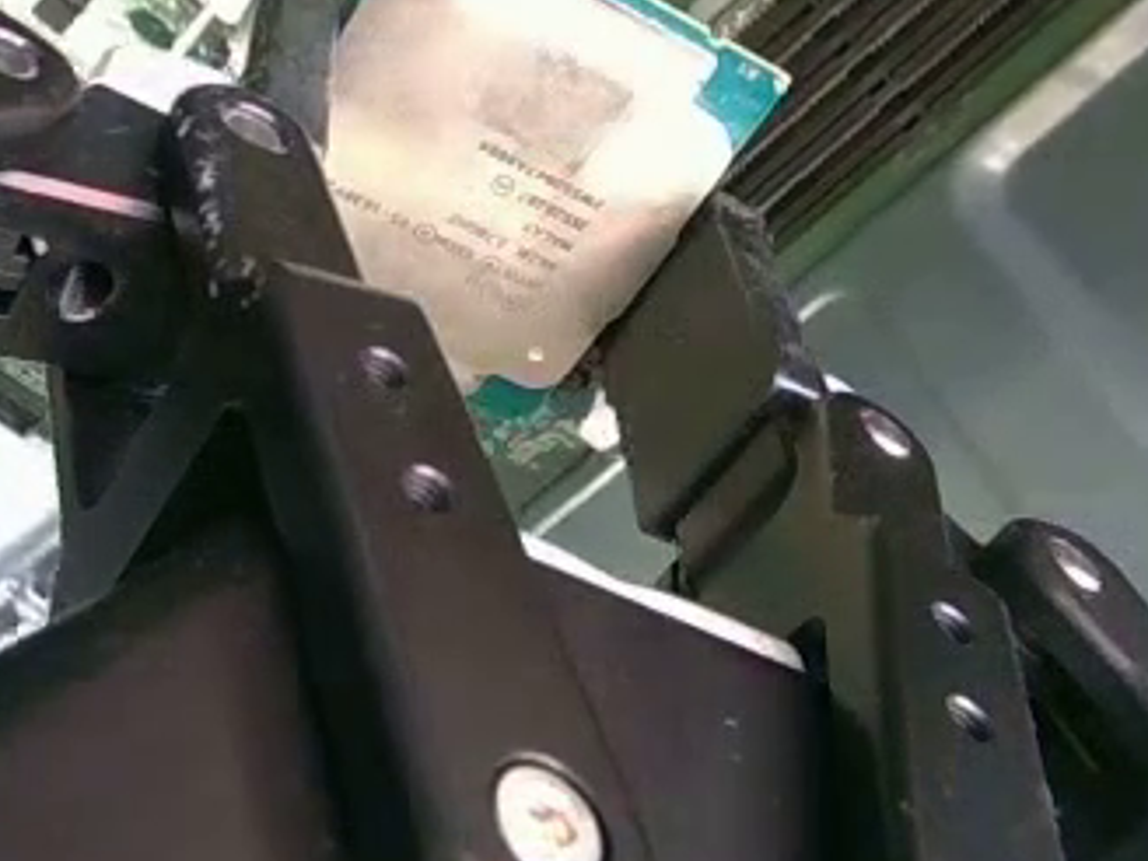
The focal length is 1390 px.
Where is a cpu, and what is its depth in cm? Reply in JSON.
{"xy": [523, 148], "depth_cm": 14.1}
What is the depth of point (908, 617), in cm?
9.2
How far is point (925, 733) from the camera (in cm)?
8.2
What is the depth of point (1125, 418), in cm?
19.4
